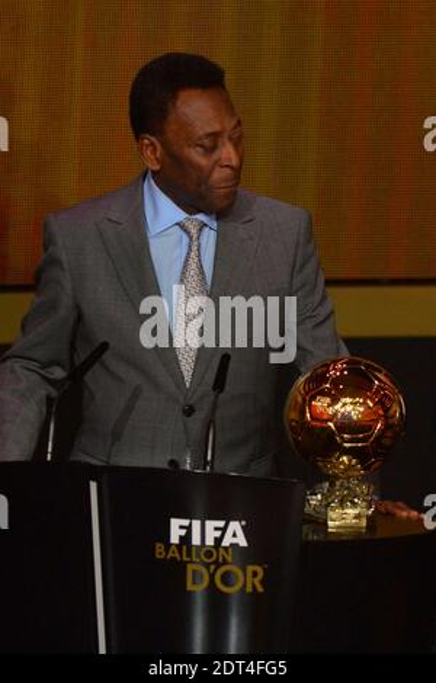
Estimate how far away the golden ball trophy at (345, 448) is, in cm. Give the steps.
Opposite edges: (347, 356), (346, 533)
Physical span across the line of sight ≈ 31.7 cm
Span in the image = √((347 - 346)² + (533 - 356)²) = 177 px
Focal length ≈ 3410 px
Distance from the camera = focal length · physical span / span in the image = 3410 · 31.7 / 177 = 610.7 cm
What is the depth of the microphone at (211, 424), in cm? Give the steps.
Opposite edges: (226, 352), (205, 471)
Physical span across the line of sight ≈ 23.1 cm
Span in the image = √((226 - 205)² + (471 - 352)²) = 121 px
Distance from the camera = focal length · physical span / span in the image = 3410 · 23.1 / 121 = 651.0 cm
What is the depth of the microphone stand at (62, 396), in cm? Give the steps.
Opposite edges: (105, 342), (46, 461)
Physical span across the line of sight ≈ 25.1 cm
Span in the image = √((105 - 46)² + (461 - 342)²) = 133 px
Distance from the camera = focal length · physical span / span in the image = 3410 · 25.1 / 133 = 643.5 cm
